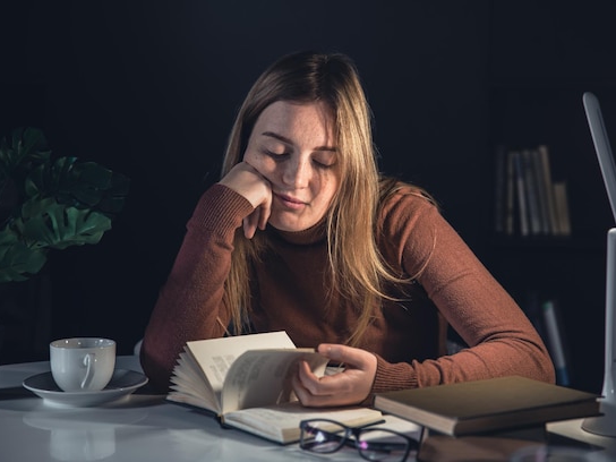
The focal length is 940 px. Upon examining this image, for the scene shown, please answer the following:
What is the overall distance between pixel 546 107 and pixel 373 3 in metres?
0.66

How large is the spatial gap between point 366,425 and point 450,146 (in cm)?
194

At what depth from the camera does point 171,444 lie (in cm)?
122

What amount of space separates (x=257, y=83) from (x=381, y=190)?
0.31 meters

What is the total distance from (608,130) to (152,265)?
5.18 ft

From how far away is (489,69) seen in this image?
296cm

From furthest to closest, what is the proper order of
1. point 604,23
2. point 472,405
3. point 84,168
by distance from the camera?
point 604,23 → point 84,168 → point 472,405

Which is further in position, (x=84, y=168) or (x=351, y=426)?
(x=84, y=168)

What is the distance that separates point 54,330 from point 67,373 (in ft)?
6.01

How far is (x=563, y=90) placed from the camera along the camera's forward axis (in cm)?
296

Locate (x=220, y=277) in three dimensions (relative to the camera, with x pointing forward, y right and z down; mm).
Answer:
(1643, -152, 82)

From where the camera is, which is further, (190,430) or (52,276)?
(52,276)

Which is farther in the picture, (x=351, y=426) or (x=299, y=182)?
(x=299, y=182)

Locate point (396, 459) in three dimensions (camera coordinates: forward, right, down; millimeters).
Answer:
(1155, 109, 279)

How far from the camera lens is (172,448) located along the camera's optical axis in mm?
1200

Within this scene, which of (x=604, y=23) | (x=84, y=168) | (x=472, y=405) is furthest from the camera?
(x=604, y=23)

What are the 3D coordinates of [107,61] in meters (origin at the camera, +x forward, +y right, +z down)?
(3.17, -0.67, -0.57)

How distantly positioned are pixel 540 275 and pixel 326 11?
111 centimetres

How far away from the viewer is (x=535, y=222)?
2925 mm

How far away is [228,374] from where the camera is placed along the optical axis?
4.20ft

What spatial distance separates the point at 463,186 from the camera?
121 inches

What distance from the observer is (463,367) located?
143 centimetres

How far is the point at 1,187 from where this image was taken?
59.6 inches
